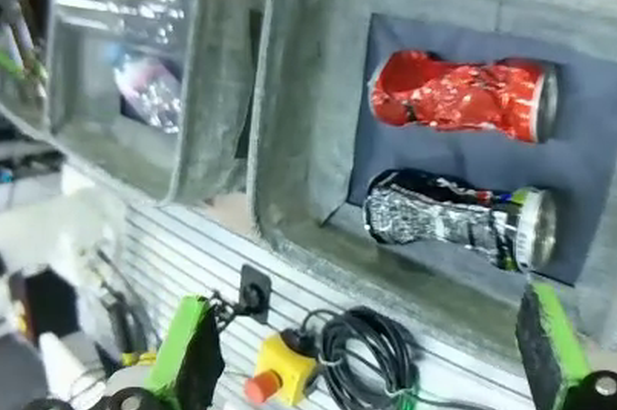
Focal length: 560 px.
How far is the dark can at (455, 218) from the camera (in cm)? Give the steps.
True size ≈ 13.7 cm
Edge pixels: (363, 205), (555, 234)
Size in pixels = √((555 − 363)² + (234 − 205)²) = 194 px
Depth = focal length × true size ÷ size in pixels = 560 × 13.7 ÷ 194 = 39.5 cm
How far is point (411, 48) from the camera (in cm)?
40.7
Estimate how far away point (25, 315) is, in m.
2.028
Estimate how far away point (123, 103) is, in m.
0.640
